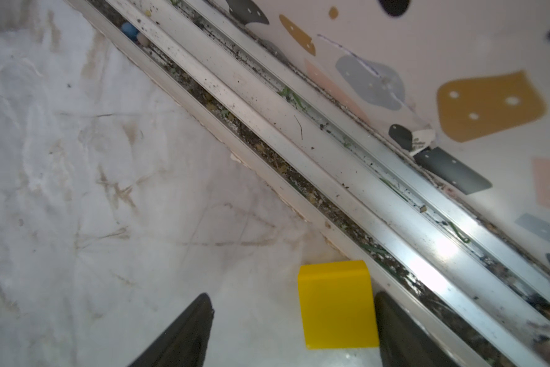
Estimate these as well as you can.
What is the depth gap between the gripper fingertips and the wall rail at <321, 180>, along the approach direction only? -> Something like 4.6 cm.
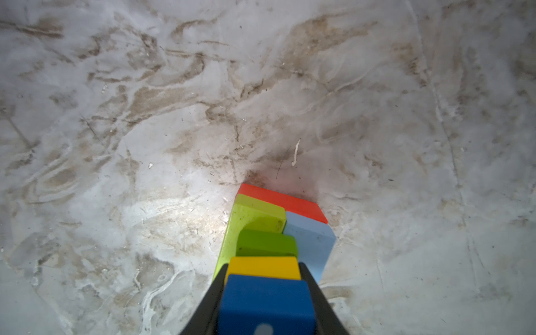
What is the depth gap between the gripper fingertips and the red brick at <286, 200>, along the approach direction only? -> Something like 4.5 cm.
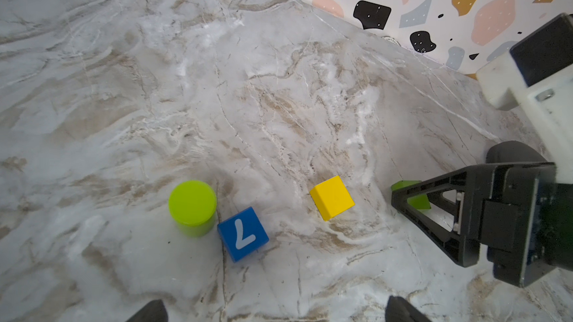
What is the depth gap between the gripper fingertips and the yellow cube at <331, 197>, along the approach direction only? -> Something like 11.5 cm.
